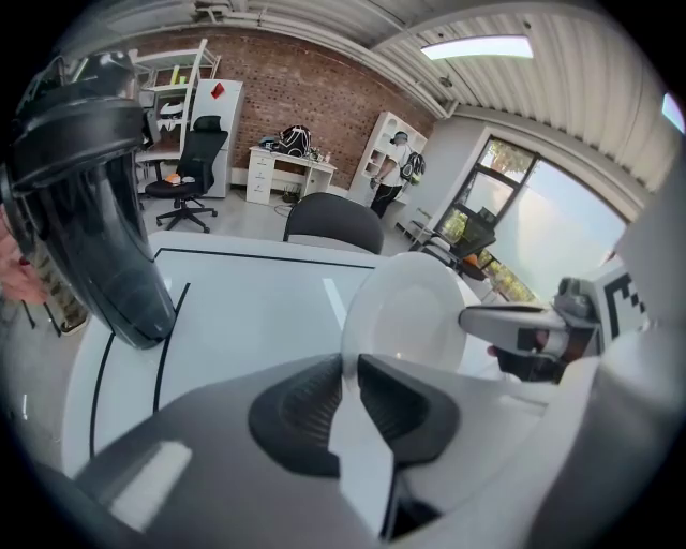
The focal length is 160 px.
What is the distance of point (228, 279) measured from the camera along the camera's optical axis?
0.18 metres

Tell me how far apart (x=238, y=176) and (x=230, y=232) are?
4.586 ft

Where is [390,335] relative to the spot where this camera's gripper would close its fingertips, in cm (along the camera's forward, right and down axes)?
(2.5, 3.0, 0.1)

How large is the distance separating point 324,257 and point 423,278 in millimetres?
188

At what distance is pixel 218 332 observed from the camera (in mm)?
131

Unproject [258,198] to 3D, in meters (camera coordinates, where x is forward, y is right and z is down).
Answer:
(2.006, -1.263, -1.064)

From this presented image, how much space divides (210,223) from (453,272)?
2.08m

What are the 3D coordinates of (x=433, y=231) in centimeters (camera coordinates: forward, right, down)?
(295.2, 170.5, -85.3)

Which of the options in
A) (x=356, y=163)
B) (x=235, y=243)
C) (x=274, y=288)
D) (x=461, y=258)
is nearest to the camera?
(x=274, y=288)

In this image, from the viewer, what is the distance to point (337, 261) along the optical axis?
0.29m

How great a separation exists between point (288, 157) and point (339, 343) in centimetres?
235.4

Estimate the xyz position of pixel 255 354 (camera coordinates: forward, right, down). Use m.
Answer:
(0.134, -0.089, 0.078)

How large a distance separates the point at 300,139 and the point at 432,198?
241.5cm

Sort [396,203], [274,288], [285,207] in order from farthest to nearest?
[396,203] > [285,207] > [274,288]

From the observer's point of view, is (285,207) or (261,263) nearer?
(261,263)

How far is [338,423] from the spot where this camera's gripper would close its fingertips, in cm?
8.2

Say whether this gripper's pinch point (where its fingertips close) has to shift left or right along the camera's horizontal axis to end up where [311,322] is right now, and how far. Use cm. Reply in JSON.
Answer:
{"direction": "left", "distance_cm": 5.1}

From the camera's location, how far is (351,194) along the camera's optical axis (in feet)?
9.27

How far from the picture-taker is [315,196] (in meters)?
0.61

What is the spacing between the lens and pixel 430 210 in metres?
2.74

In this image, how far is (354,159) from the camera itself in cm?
254.2

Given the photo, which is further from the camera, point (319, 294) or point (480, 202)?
point (480, 202)

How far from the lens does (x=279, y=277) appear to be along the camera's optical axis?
0.22m

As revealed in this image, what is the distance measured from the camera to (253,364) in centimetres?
12.7

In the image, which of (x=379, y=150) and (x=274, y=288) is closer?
(x=274, y=288)

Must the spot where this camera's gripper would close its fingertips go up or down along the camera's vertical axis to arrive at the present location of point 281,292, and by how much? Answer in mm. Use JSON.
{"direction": "up", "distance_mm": 30}

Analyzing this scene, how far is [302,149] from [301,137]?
15.4cm
